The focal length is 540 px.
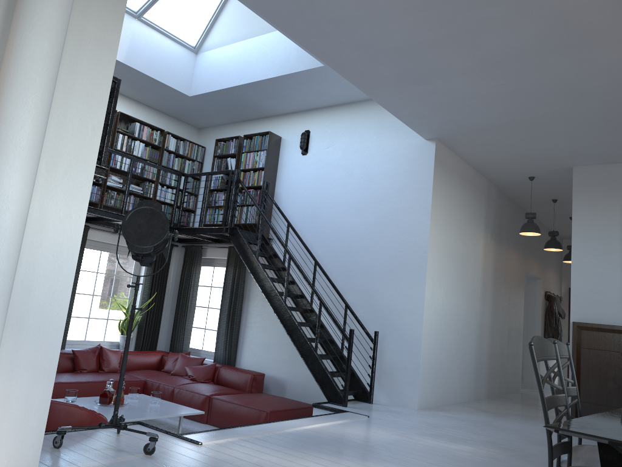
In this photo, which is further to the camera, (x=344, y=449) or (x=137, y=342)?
(x=137, y=342)

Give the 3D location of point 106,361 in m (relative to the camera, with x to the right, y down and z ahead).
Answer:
(-2.83, 2.07, 7.46)

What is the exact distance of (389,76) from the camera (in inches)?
208

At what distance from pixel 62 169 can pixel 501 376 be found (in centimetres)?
787

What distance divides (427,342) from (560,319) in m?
6.18

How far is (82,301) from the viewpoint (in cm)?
803

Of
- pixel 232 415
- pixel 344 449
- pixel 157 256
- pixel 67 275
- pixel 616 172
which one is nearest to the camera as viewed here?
pixel 67 275

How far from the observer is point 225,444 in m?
3.70

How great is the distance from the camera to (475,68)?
16.2ft

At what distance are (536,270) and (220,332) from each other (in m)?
6.35

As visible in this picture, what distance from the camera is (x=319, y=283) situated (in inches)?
280

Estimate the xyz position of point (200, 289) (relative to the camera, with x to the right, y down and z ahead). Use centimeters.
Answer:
(-186, 130, 905)

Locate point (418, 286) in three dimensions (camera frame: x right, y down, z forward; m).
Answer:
(1.31, 0.91, 6.58)

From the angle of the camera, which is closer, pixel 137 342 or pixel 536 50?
pixel 536 50

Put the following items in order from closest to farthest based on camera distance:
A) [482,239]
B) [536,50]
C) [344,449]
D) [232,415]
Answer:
[344,449] < [536,50] < [232,415] < [482,239]

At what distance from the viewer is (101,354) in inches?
294

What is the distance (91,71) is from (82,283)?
5.75 metres

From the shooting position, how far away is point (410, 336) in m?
6.49

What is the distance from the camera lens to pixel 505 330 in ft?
29.4

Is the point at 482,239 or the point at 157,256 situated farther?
the point at 157,256

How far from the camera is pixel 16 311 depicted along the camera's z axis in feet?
8.82

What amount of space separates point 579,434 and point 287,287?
532cm

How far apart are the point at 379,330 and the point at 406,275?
76cm
